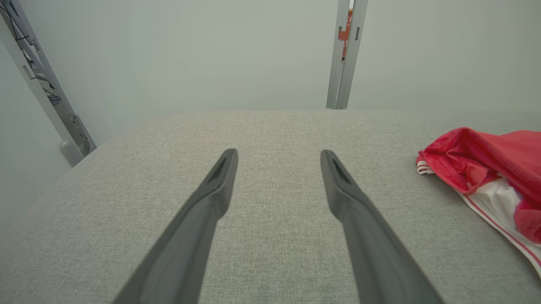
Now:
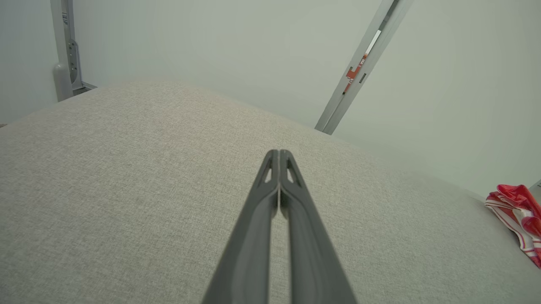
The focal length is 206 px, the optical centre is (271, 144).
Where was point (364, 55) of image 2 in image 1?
[349, 11]
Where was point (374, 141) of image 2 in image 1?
[396, 95]
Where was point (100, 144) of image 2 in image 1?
[89, 216]
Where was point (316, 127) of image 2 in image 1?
[327, 104]
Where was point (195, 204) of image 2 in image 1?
hidden
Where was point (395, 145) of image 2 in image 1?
[422, 91]
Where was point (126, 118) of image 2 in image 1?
[114, 177]
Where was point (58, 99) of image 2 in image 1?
hidden
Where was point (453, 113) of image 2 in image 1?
[477, 30]
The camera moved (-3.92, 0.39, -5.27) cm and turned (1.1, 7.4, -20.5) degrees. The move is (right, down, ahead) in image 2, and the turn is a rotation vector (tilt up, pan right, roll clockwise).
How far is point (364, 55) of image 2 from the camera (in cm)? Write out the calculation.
Same point in image 1: (349, 11)
Lens distortion: small
With the camera's turn undone = (349, 11) rotated by (-1.1, -7.4, 20.5) degrees = (357, 52)
Disparity in x = 357 − 364 = -7 px, too small to triangulate
Depth by eye ≈ 67.3 cm
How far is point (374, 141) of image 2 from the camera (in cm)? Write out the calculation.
Same point in image 1: (396, 95)
Lens distortion: small
With the camera's turn undone = (396, 95) rotated by (-1.1, -7.4, 20.5) degrees = (370, 141)
Disparity in x = 370 − 374 = -4 px, too small to triangulate
Depth by eye ≈ 82.2 cm
